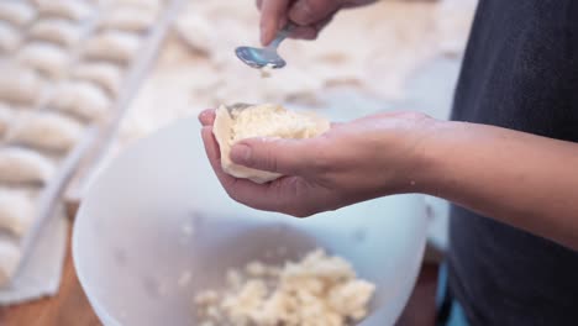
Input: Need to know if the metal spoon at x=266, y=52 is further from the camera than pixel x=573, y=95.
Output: yes
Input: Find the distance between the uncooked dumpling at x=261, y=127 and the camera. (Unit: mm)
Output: about 611 millimeters
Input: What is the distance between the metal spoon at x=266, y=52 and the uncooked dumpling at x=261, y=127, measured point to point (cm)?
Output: about 9.9 centimeters
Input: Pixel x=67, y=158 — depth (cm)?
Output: about 86.5 centimeters
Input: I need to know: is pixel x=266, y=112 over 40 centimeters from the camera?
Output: yes
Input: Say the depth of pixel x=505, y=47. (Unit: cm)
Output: about 59.6 centimeters
